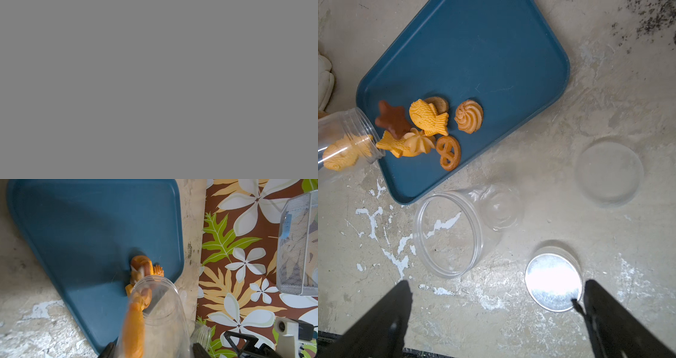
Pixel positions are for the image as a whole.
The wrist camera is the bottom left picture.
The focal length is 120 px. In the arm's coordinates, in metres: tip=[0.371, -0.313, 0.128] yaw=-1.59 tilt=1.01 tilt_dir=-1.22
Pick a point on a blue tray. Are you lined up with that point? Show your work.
Blue tray: pixel (73, 228)
Going straight down, the gripper lands at: (82, 315)
Offset right in the picture: about -0.002 m
Offset up in the picture: about 0.097 m
Picture right, in the arm's axes = (cos(yaw), sin(yaw)) = (cos(-1.59), sin(-1.59)) = (-0.019, -1.000)
Picture up, in the arm's axes = (-sin(yaw), cos(yaw)) = (1.000, -0.019)
Move = offset right * picture right + offset up * picture up = -0.002 * (-0.019, -1.000) + 0.097 * (1.000, -0.019) = (0.097, 0.000) m
Target = tip + move = (0.371, -0.313) + (0.097, 0.000) = (0.468, -0.313) m
Length of the move = sqrt(0.097^2 + 0.000^2) = 0.097 m
Lined up (within 0.02 m)? 0.097 >= 0.02, so no
